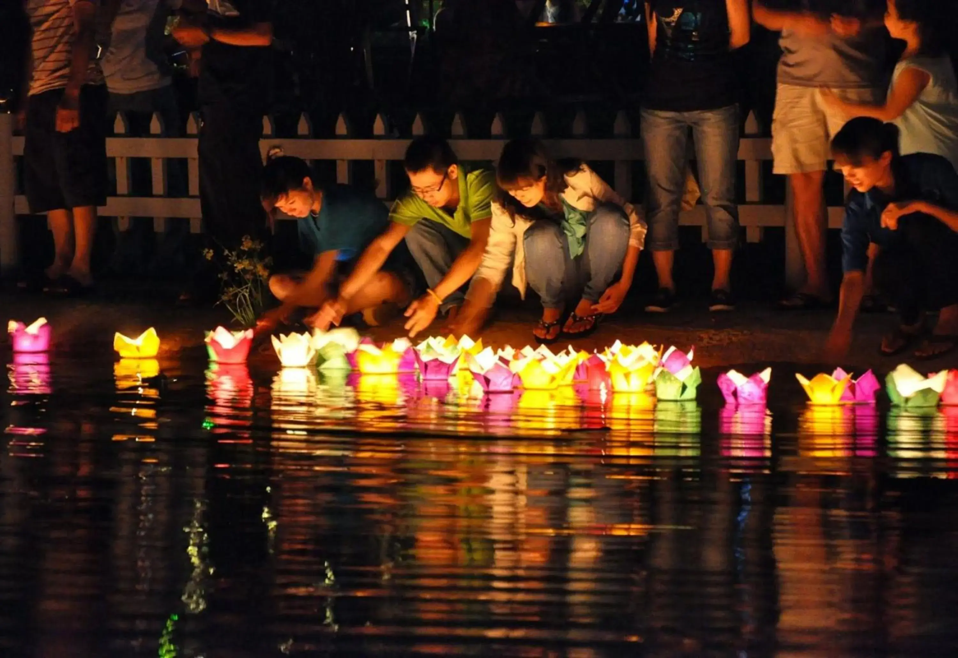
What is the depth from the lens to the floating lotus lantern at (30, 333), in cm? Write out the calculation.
Edges: (8, 333), (50, 333)
Actual size parallel to the image plane ≈ 22.9 cm
Size in the image = 50 − 8 = 42 px
Focal length ≈ 3910 px
Depth = focal length × actual size ÷ size in the image = 3910 × 22.9 ÷ 42 = 2131.9 cm
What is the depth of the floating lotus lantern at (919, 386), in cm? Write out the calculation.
Edges: (885, 383), (945, 383)
Actual size parallel to the image plane ≈ 25.6 cm
Size in the image = 945 − 885 = 60 px
Depth = focal length × actual size ÷ size in the image = 3910 × 25.6 ÷ 60 = 1668.3 cm
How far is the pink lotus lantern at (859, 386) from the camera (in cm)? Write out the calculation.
Edges: (832, 376), (875, 377)
Actual size parallel to the image plane ≈ 19.2 cm
Size in the image = √((875 − 832)² + (377 − 376)²) = 43 px
Depth = focal length × actual size ÷ size in the image = 3910 × 19.2 ÷ 43 = 1745.9 cm
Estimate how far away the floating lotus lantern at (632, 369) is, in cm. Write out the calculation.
Edges: (619, 340), (619, 392)
Actual size parallel to the image plane ≈ 23.6 cm
Size in the image = 392 − 340 = 52 px
Depth = focal length × actual size ÷ size in the image = 3910 × 23.6 ÷ 52 = 1774.5 cm
